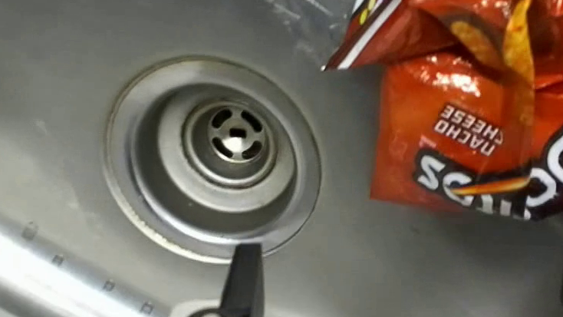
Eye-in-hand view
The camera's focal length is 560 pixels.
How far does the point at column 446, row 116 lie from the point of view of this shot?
8.4 inches.
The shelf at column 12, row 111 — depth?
Not found.
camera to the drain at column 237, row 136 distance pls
13.5 inches.
